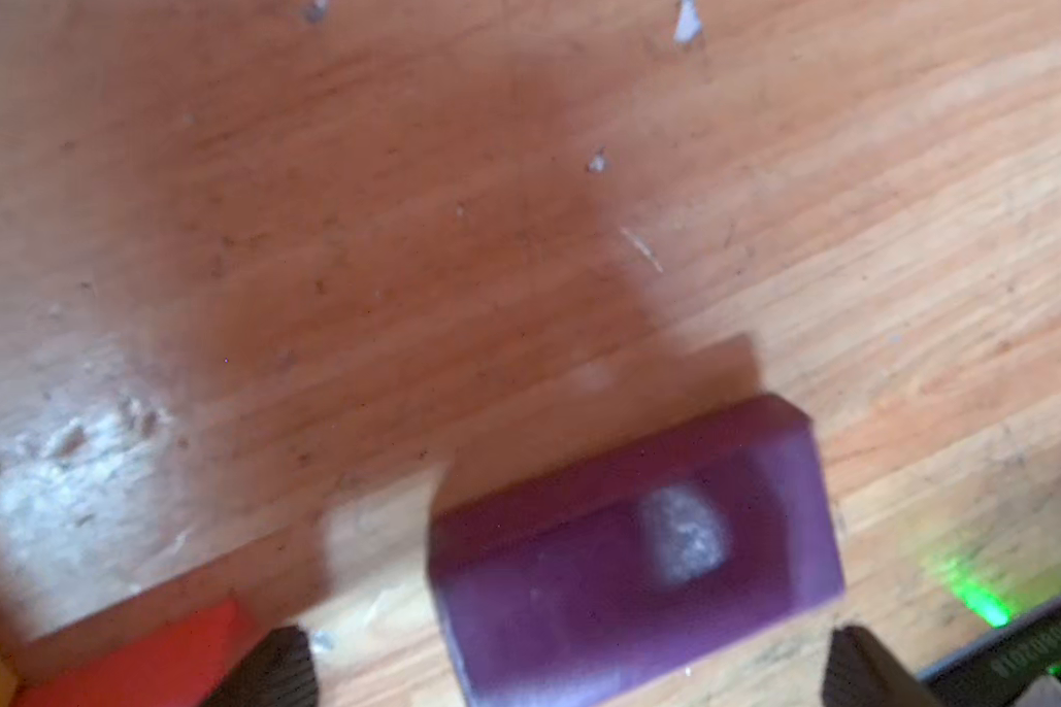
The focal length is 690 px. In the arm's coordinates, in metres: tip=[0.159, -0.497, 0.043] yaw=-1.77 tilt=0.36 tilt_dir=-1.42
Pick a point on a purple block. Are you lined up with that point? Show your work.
Purple block: pixel (632, 561)
Spot straight below the gripper: (554, 633)
Offset right in the picture ≈ 0.012 m
Offset up in the picture ≈ 0.008 m
Picture right, in the arm's axes = (cos(yaw), sin(yaw)) = (cos(-1.77), sin(-1.77)) = (-0.198, -0.980)
Picture up, in the arm's axes = (-sin(yaw), cos(yaw)) = (0.980, -0.198)
Move = offset right × picture right + offset up × picture up = 0.012 × (-0.198, -0.980) + 0.008 × (0.980, -0.198) = (0.005, -0.013) m
Goal = tip + move = (0.159, -0.497) + (0.005, -0.013) = (0.164, -0.510) m
Length of the move = √(0.005² + (-0.013)²) = 0.014 m
Lined up (within 0.02 m)? 0.014 < 0.02, so yes
